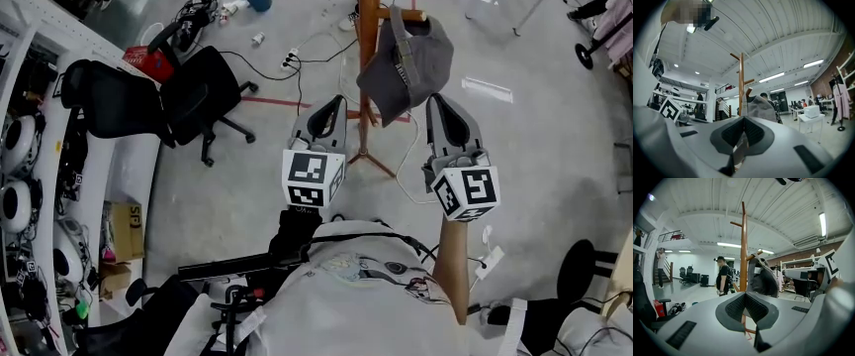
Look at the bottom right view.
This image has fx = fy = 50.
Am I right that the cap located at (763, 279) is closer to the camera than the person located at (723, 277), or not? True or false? true
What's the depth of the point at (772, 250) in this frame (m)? The point at (772, 250) sits about 3.628 m away.
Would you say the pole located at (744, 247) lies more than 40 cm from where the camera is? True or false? false
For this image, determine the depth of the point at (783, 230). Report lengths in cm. I'd estimate 152.5 cm.
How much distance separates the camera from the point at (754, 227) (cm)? Roughly 165.3 cm from the viewpoint.
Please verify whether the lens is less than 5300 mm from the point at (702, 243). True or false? true
